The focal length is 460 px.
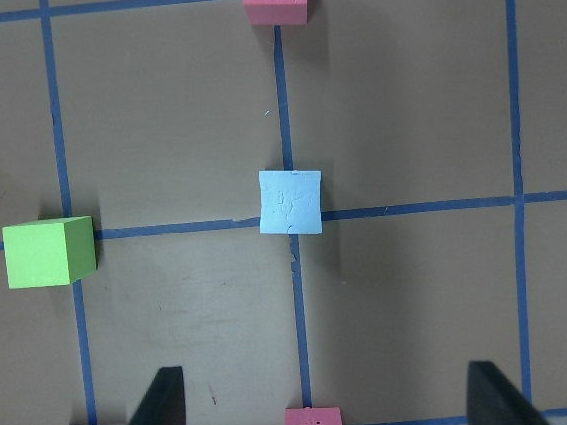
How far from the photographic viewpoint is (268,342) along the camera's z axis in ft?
1.668

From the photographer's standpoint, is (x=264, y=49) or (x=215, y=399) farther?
(x=215, y=399)

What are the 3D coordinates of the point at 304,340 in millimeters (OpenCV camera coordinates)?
(23, 140, 507)

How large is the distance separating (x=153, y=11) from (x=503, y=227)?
432 millimetres

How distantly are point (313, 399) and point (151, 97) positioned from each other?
371 millimetres

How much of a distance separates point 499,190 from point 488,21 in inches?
6.88

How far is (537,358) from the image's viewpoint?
1.647 ft

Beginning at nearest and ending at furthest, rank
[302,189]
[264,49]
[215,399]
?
[302,189] < [264,49] < [215,399]

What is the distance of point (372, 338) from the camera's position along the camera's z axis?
505mm

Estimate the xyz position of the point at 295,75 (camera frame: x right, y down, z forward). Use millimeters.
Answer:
(13, -143, 483)

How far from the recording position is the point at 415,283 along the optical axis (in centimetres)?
49.8

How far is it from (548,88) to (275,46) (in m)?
0.287

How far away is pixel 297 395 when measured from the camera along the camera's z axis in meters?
0.512

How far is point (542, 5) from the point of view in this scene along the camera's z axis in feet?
1.543

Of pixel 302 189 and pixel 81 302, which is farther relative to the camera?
pixel 81 302

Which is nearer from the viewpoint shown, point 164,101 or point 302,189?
point 302,189

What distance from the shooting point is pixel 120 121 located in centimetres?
49.2

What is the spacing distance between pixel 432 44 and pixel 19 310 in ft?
1.730

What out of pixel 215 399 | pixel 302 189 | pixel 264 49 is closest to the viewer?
pixel 302 189

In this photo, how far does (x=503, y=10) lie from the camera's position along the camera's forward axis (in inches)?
18.58

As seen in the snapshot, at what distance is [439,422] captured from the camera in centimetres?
51.1

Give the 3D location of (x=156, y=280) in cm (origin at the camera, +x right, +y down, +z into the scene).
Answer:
(-13.8, 7.4, 50.5)

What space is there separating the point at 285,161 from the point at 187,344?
227 millimetres
